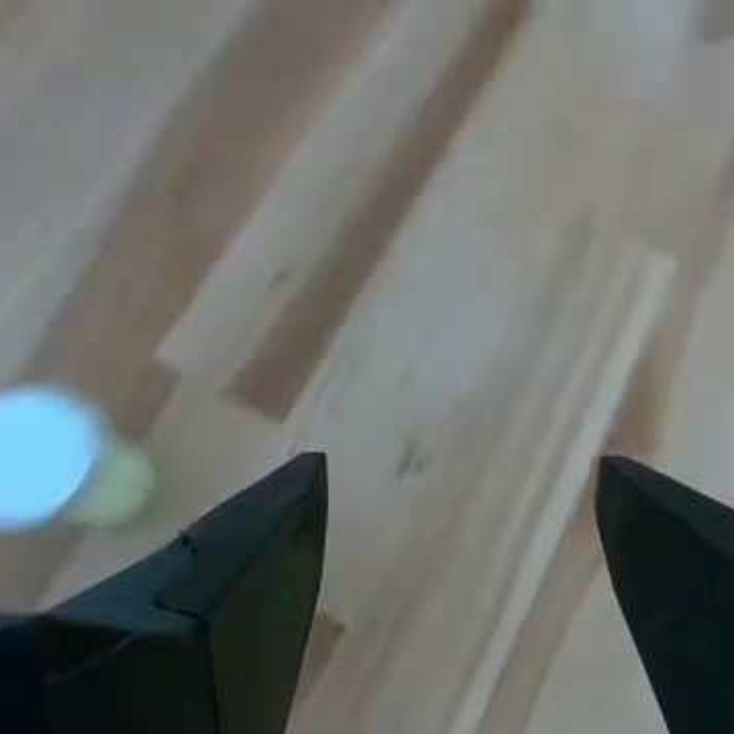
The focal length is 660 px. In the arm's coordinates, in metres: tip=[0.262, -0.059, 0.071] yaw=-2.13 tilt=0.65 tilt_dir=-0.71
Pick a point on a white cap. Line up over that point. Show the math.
White cap: at (27, 447)
Spot straight below the gripper: (412, 528)
Offset right in the picture ≈ -0.086 m
Offset up in the picture ≈ 0.011 m
Picture right, in the arm's axes = (cos(yaw), sin(yaw)) = (cos(-2.13), sin(-2.13)) = (-0.531, -0.848)
Picture up, in the arm's axes = (-sin(yaw), cos(yaw)) = (0.848, -0.531)
Move = offset right × picture right + offset up × picture up = -0.086 × (-0.531, -0.848) + 0.011 × (0.848, -0.531) = (0.055, 0.067) m
Target = tip + move = (0.262, -0.059) + (0.055, 0.067) = (0.317, 0.008) m
Distance to move = √(0.055² + 0.067²) = 0.087 m
Lined up before moving (within 0.02 m)? 0.087 ≥ 0.02, so no
